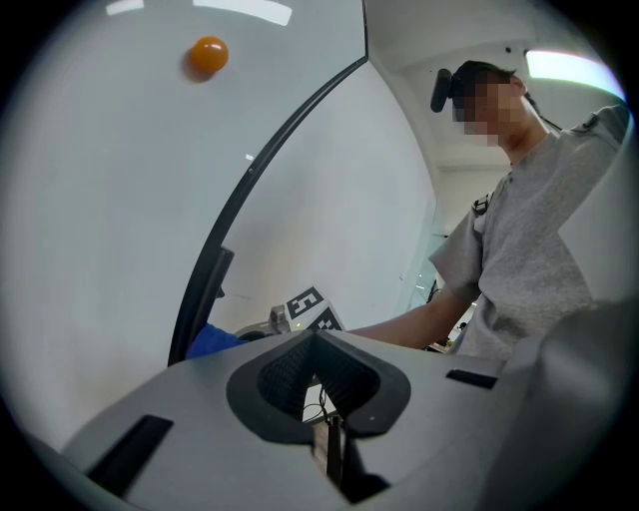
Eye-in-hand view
Let me know the depth of the spot at pixel <359, 207>.
[A] 463mm [B] 697mm
B
How far away from the viewer does the spot at pixel <364, 191> sit?
[A] 700mm [B] 370mm
A
What distance separates the spot at pixel <287, 217> from the camera?
[A] 2418mm [B] 848mm [C] 502mm [D] 1432mm
C
How far from the camera would you say the spot at pixel <234, 298> is?
[A] 442mm [B] 886mm [C] 626mm [D] 1254mm
A
Along the viewing direction, how far away is the spot at pixel <280, 316>?
[A] 207mm [B] 21mm [C] 45mm [D] 96mm
A
What's the depth to the spot at pixel <330, 318>?
[A] 406mm [B] 187mm
B
